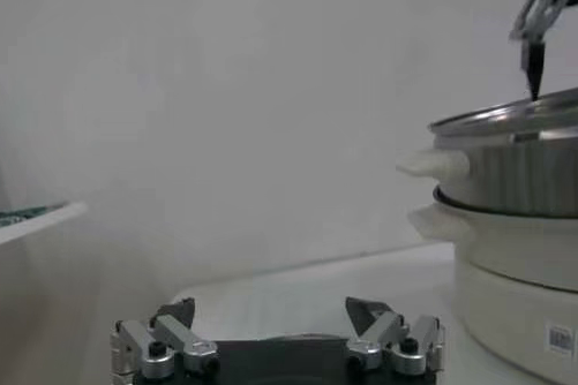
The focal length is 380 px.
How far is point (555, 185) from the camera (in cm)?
25.6
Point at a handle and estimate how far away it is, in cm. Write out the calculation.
Location: (438, 226)
Endpoints: (439, 239), (444, 210)
Apparent span = sqrt((444 - 439)^2 + (239 - 210)^2) = 29 px
Actual span: about 2.8 cm
Depth = focal length * actual span / apparent span = 380 * 2.8 / 29 = 36.7 cm
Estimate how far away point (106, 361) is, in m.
0.805
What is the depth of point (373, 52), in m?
0.613
